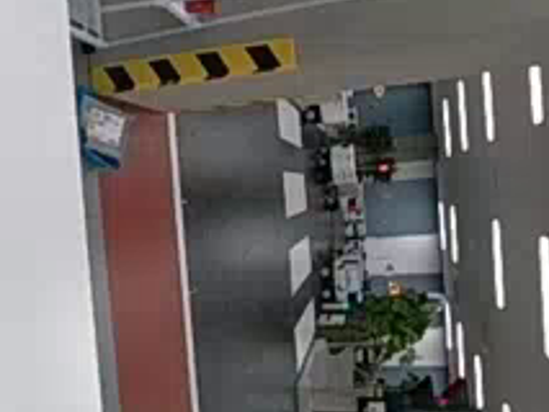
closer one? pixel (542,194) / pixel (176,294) pixel (176,294)
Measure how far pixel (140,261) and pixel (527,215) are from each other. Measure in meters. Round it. 5.5 metres
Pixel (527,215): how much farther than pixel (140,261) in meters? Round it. 4.1 metres
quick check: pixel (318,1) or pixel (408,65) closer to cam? pixel (318,1)
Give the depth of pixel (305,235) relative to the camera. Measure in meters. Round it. 8.2 metres
